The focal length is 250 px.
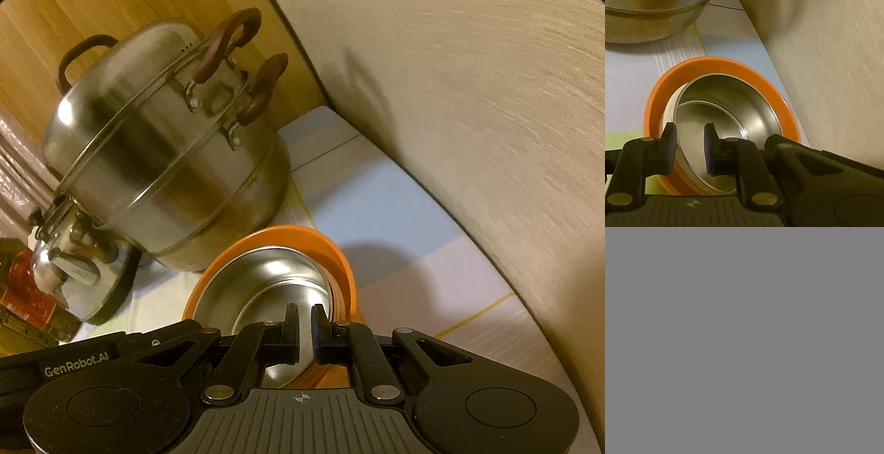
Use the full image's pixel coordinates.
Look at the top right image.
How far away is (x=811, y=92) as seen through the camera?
363 mm

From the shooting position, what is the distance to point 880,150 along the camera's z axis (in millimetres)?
284

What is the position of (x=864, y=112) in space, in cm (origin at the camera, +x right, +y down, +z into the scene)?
(15.9, 0.5, 30.0)

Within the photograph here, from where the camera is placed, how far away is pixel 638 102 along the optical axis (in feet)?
0.826

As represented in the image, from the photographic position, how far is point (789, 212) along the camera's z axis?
6.4cm

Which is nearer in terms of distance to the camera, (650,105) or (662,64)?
(650,105)

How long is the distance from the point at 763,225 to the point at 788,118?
0.608 feet

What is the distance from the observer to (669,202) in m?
0.063

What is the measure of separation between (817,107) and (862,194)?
302 millimetres

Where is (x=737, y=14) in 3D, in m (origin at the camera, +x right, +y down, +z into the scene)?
(-0.009, -0.175, 0.417)

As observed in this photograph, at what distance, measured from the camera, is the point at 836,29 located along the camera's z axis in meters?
0.316

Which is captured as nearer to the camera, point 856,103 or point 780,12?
point 856,103

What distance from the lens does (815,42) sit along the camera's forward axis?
0.347m

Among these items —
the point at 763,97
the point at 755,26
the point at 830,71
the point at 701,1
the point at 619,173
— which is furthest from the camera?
the point at 755,26

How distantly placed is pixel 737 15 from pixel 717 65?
0.226 metres

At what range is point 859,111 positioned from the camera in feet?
1.002

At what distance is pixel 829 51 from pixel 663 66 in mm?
227

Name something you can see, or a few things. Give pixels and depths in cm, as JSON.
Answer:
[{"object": "orange bowl", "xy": [719, 62], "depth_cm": 23.0}, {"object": "steel bowl", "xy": [732, 111], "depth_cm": 24.1}, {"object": "wall", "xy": [864, 57], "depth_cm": 29.0}]
